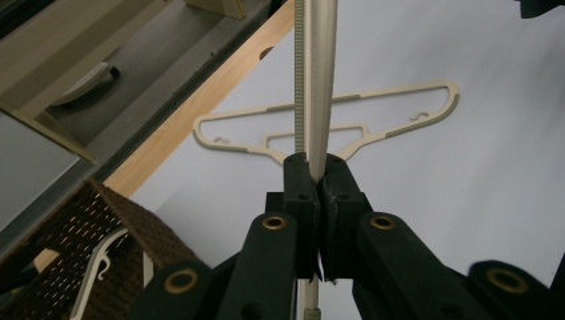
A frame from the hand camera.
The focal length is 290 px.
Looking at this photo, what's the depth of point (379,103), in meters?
0.429
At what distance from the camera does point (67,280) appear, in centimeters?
36.7
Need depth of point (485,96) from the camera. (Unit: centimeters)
38.9
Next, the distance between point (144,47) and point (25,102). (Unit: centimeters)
83.7
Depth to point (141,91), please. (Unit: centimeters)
157.6
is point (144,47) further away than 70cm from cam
yes
